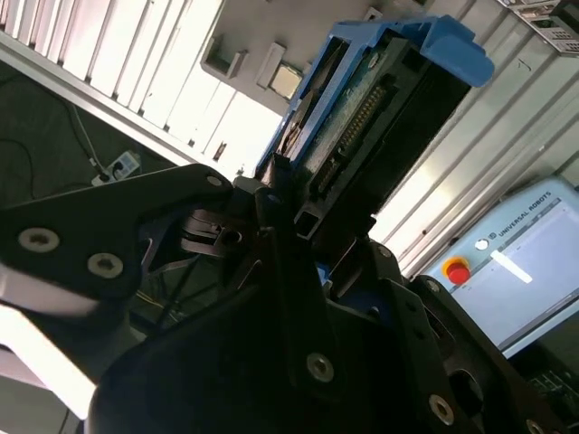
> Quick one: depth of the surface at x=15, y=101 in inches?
54.6 in
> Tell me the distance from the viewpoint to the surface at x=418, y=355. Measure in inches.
3.1 in
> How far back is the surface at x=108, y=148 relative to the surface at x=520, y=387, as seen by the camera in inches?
53.1 in
